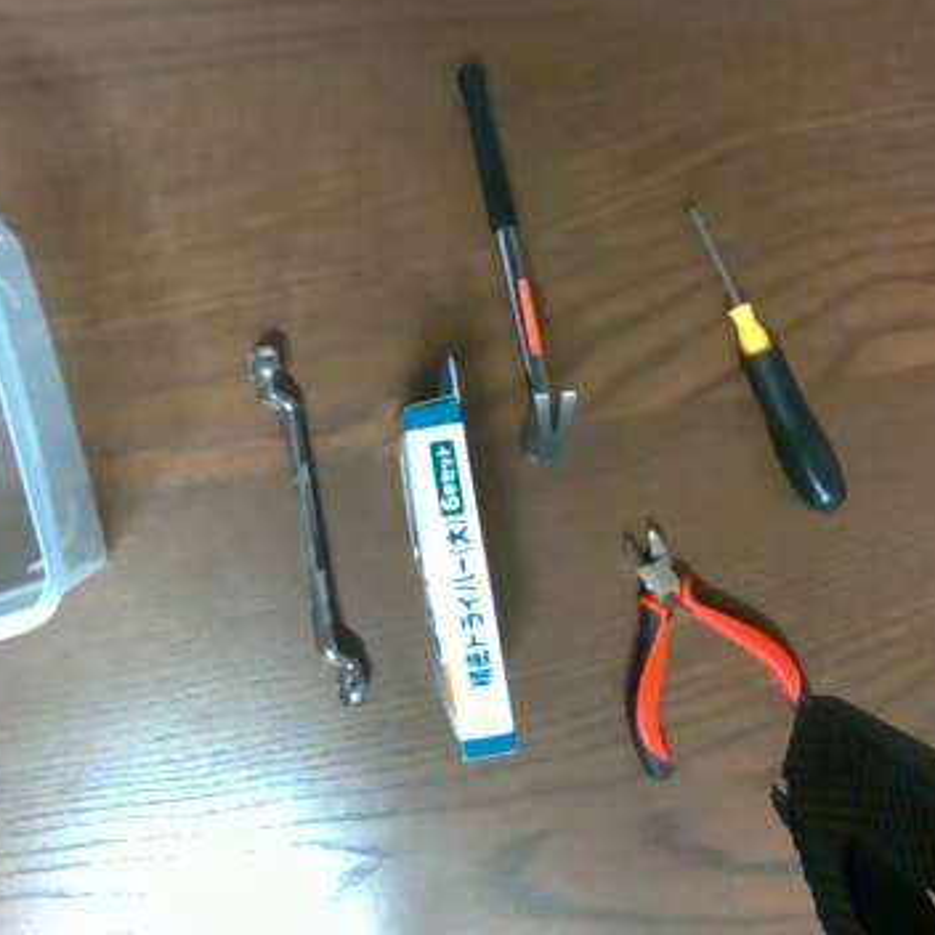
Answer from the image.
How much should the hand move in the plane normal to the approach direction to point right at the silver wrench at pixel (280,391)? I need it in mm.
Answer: Left: 44 mm, down: 65 mm
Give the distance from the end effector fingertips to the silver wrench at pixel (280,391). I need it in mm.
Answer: ~303 mm
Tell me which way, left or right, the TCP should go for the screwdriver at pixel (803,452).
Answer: Right
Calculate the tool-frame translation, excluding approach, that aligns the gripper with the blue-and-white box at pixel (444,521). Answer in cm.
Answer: Right: 2.4 cm, down: 8.4 cm
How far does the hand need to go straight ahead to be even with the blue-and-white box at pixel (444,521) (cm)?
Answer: ~20.7 cm
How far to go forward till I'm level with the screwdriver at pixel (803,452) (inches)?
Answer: ~10.8 in
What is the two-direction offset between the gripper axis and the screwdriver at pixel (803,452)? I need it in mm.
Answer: Right: 188 mm, down: 86 mm
